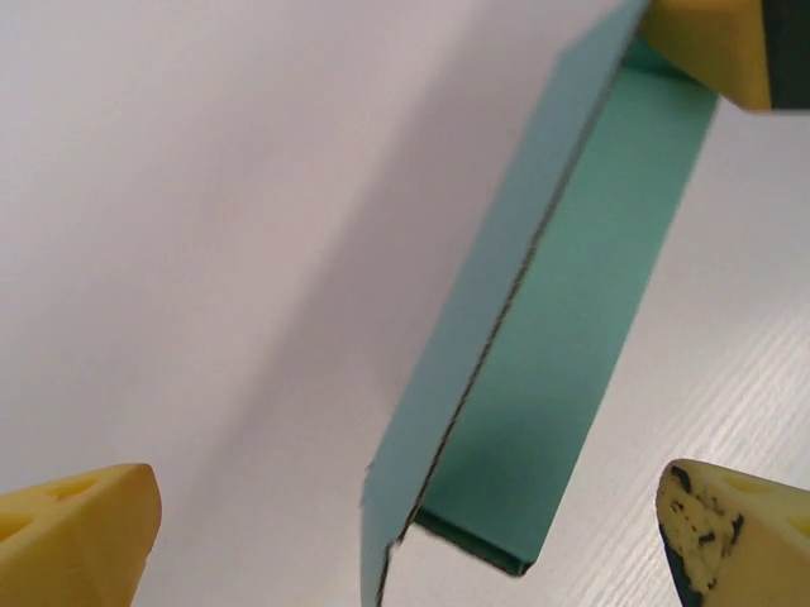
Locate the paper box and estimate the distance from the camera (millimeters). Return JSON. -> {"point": [544, 318], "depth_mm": 149}
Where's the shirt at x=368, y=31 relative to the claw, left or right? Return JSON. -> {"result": null}
